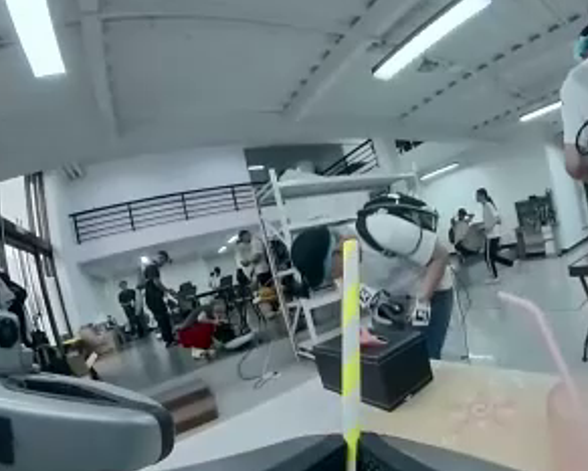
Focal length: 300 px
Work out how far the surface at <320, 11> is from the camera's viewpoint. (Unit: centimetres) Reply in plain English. The surface at <320, 11> sits 224.9 centimetres from the camera.
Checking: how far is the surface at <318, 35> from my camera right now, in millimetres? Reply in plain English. The camera sees the surface at <318, 35> at a depth of 2546 millimetres.
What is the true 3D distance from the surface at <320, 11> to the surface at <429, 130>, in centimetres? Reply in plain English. The surface at <429, 130> lies at a distance from the surface at <320, 11> of about 294.5 centimetres.
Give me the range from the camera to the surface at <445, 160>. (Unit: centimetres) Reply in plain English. From where the picture was taken, the surface at <445, 160> is about 460.9 centimetres away.
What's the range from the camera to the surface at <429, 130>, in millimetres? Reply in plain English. The surface at <429, 130> sits 4492 millimetres from the camera.
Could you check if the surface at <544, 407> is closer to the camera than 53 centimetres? yes
